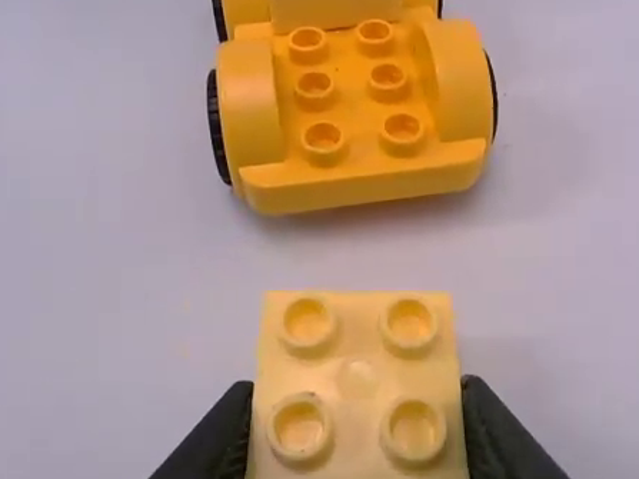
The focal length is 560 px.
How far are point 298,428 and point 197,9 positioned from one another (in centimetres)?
14.6

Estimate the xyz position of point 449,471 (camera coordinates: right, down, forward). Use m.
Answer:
(0.018, 0.032, 0.080)

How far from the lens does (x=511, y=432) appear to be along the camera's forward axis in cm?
7.2

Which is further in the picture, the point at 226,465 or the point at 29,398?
the point at 29,398

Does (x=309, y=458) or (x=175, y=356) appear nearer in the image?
(x=309, y=458)

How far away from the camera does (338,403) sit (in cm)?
8.6

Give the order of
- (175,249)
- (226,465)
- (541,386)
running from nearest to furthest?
1. (226,465)
2. (541,386)
3. (175,249)

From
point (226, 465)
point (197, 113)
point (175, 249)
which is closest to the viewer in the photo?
point (226, 465)

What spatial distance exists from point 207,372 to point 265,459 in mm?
35

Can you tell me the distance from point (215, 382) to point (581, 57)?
13.4 cm

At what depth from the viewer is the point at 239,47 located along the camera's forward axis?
117 mm

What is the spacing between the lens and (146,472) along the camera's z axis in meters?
0.104

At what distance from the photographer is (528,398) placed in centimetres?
10.5

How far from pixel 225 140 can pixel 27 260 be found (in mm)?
56

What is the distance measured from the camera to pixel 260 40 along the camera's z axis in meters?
0.118

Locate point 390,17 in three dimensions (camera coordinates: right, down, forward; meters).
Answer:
(0.017, -0.054, 0.133)

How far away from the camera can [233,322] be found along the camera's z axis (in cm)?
11.9

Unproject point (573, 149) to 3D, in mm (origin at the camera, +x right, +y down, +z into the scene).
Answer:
(65, -23, 138)

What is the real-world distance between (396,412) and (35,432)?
0.070 m

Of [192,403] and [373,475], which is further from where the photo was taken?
[192,403]

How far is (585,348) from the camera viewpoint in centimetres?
11.0

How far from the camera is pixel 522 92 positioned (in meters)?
0.151

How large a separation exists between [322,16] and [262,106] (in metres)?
0.036
